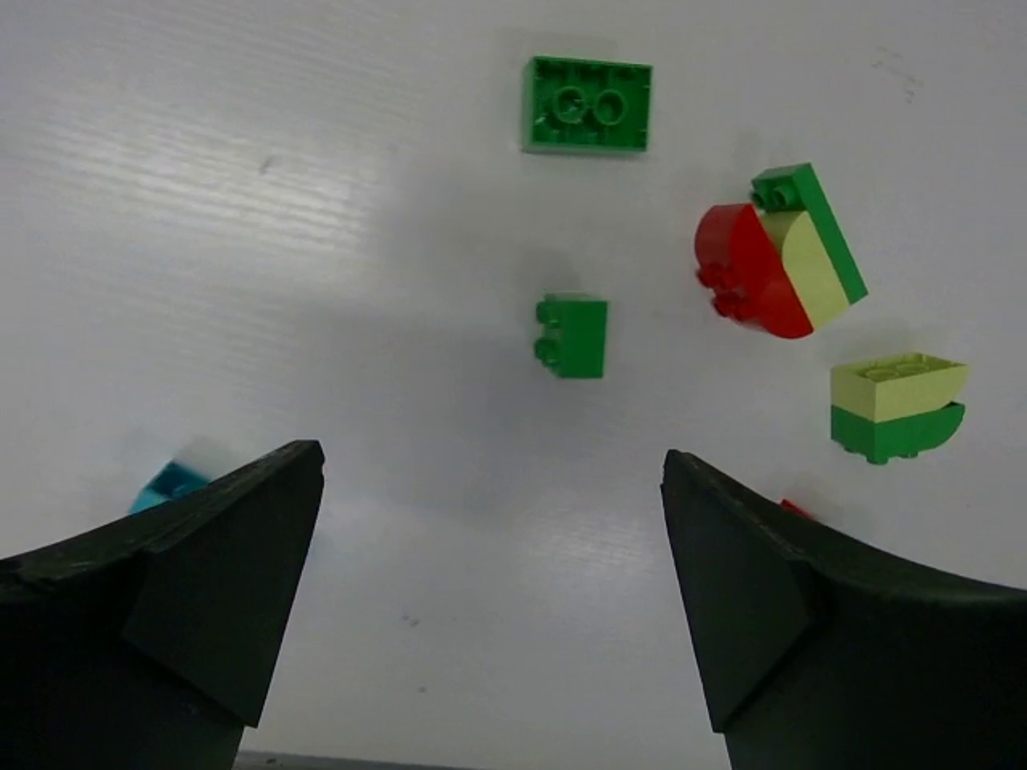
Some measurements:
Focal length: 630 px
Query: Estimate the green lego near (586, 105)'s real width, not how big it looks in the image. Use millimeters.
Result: ~33 millimeters.
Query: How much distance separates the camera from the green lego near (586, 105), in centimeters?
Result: ~24.1 centimeters.
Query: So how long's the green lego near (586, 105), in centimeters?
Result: ~4.9 centimeters.
